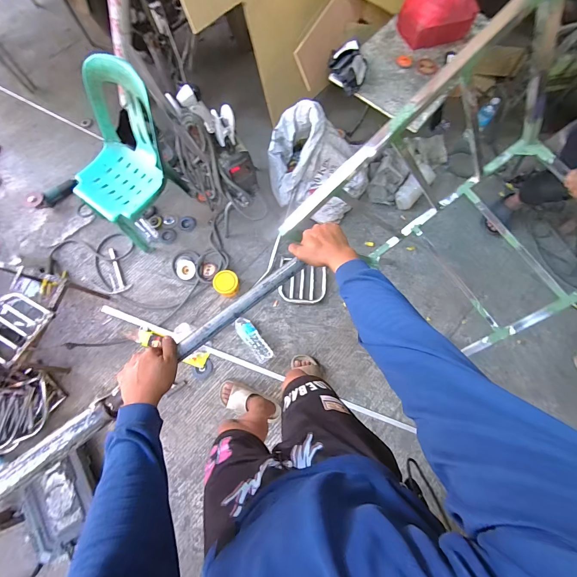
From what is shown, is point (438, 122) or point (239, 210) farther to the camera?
point (438, 122)

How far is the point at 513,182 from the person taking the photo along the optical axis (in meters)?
1.690

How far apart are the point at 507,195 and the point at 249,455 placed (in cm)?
182.6

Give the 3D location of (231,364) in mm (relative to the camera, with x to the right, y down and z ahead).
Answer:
(-275, 365, 1449)

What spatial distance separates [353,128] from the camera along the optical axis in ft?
5.631

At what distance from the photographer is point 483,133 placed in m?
1.778

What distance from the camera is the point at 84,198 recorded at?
141.8cm

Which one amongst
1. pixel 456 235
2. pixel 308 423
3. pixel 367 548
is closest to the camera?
pixel 367 548

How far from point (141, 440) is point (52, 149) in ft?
6.912

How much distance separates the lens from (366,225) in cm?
165.4

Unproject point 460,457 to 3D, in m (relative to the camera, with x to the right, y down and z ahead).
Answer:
(0.135, 0.133, 0.237)

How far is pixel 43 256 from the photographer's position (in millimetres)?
1623

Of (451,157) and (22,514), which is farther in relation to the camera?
(451,157)

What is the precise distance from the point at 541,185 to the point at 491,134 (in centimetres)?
62.5

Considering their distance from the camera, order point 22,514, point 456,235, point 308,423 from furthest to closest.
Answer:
1. point 456,235
2. point 22,514
3. point 308,423

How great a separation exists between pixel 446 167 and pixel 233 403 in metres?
1.717

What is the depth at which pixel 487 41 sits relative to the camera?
1.680 ft

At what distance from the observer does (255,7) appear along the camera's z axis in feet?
4.399

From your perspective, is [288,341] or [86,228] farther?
[86,228]

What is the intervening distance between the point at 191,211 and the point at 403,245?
3.859 feet

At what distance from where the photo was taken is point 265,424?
105.3cm

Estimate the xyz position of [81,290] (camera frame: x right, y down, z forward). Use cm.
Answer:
(-103.7, 1.0, 151.6)

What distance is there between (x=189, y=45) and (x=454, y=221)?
1644 millimetres
